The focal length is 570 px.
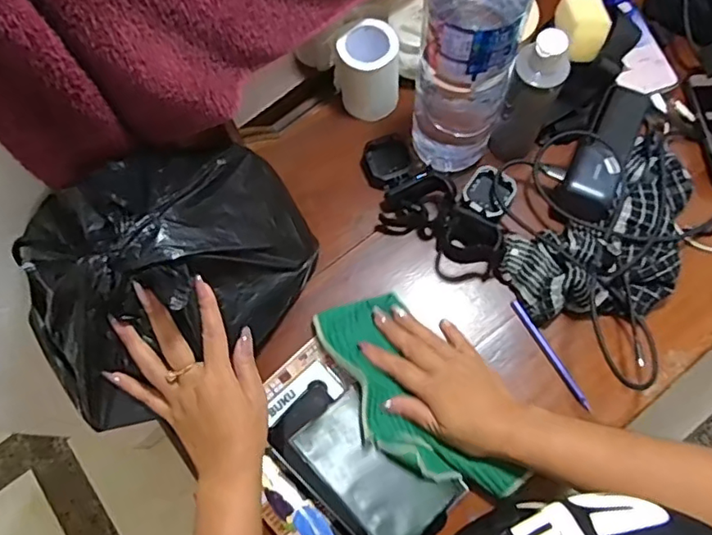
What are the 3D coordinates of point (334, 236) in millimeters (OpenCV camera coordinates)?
(-24, -34, 632)

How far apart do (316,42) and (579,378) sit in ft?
1.53

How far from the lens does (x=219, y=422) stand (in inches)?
18.37

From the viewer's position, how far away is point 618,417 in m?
0.57

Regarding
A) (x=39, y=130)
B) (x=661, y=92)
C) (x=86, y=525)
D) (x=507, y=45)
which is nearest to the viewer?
(x=39, y=130)

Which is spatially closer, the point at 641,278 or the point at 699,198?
the point at 641,278

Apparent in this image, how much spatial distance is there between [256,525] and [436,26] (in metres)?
0.42

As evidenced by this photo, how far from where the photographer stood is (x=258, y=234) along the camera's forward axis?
1.670ft

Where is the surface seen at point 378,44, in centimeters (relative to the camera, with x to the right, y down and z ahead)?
(2.4, -23.7, 60.3)

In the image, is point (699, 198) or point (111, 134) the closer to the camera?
point (111, 134)

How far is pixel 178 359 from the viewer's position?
47.2 centimetres

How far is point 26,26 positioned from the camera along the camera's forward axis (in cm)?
33.7

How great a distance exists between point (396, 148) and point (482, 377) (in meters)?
0.28

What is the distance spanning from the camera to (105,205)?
461 mm

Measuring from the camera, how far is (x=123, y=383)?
0.49 meters

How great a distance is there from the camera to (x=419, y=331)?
1.904 feet

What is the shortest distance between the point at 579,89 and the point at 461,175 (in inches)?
6.05

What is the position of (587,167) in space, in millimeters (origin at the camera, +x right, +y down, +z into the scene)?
(239, -103, 584)

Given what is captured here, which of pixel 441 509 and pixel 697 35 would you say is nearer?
pixel 441 509

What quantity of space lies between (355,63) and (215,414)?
0.38 metres

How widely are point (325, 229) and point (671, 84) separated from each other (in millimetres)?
431

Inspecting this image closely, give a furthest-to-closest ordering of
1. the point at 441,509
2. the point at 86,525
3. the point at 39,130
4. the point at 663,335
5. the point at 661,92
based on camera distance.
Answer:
the point at 86,525 → the point at 661,92 → the point at 663,335 → the point at 441,509 → the point at 39,130

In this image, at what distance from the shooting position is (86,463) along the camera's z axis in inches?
55.06
